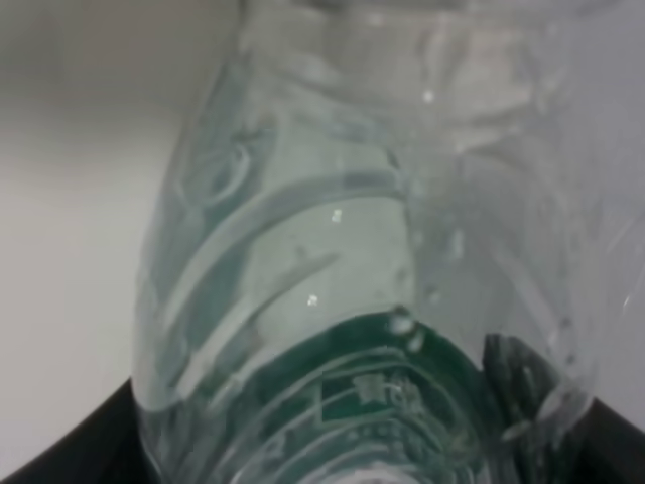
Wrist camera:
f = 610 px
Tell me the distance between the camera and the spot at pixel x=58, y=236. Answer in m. 0.183 metres
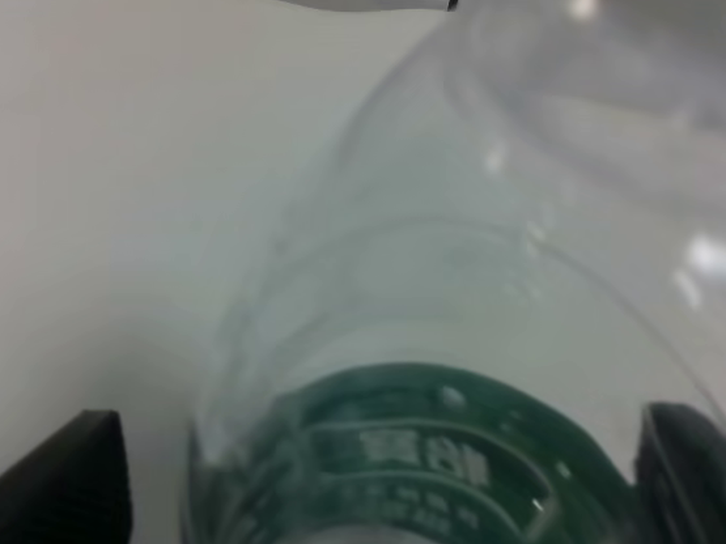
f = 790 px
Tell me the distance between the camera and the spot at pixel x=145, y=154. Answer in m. 0.264 metres
